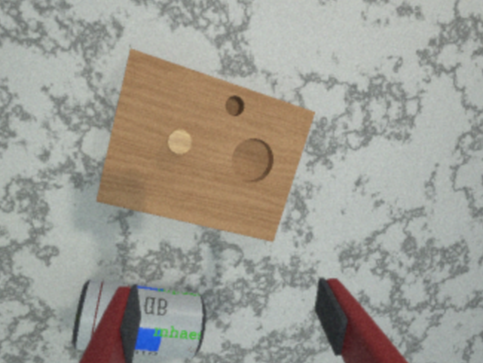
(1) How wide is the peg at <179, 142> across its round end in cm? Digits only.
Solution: 2.2
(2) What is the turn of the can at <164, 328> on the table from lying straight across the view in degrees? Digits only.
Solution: 14
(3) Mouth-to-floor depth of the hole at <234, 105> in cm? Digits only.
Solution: 2.0
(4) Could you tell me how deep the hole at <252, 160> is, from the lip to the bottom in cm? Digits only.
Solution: 1.4
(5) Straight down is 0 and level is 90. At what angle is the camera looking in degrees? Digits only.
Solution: 19
